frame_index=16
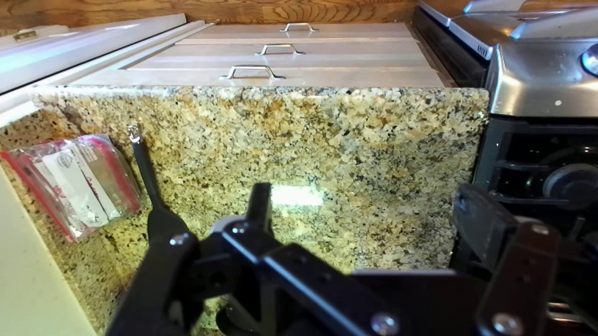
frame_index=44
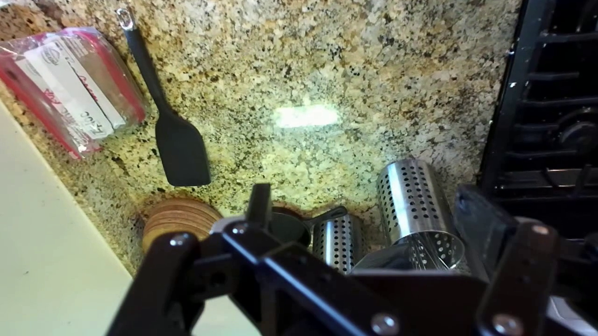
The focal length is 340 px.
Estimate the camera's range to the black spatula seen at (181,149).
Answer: 66.8 cm, roughly.
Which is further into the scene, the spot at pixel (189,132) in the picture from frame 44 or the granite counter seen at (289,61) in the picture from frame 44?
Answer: The spot at pixel (189,132) in the picture from frame 44 is the farther one.
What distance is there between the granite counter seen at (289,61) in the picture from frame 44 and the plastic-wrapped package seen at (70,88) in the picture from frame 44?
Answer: Around 33.8 cm.
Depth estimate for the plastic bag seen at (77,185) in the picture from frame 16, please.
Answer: About 59.6 cm from the camera.
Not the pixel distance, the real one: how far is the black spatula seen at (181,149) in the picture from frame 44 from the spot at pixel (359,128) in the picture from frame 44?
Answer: Approximately 34.3 cm.
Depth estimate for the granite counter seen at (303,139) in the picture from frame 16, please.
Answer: Close to 56.8 cm.
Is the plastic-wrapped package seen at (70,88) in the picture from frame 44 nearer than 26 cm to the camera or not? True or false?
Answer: false
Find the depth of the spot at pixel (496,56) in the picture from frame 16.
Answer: Roughly 48.4 cm from the viewpoint.
